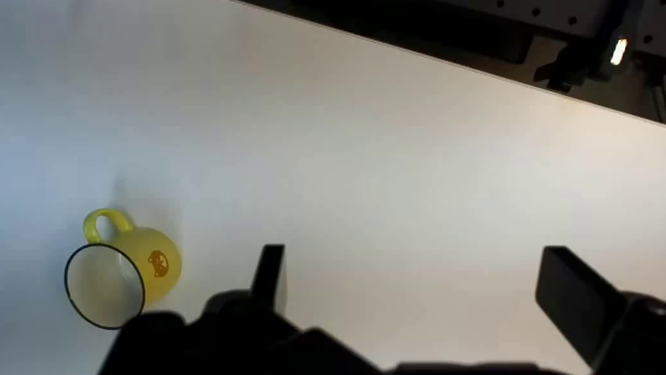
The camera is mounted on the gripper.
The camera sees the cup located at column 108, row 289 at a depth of 560 mm.
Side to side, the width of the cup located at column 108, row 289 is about 103 mm.
